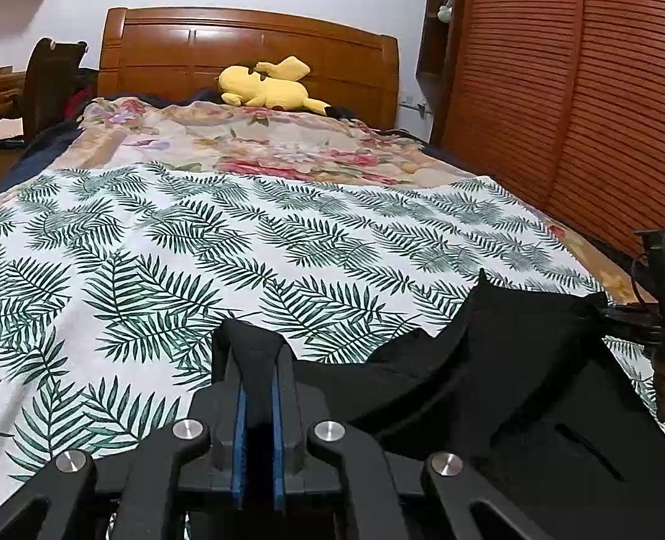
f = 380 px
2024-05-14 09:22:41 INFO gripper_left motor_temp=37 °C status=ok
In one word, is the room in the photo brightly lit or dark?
Bright

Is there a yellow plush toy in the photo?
Yes, there is.

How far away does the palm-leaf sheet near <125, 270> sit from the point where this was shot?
38.2 cm

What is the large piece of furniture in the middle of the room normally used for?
Sleeping on

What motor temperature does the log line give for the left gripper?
The log line gives a motor temperature of 37 °C.

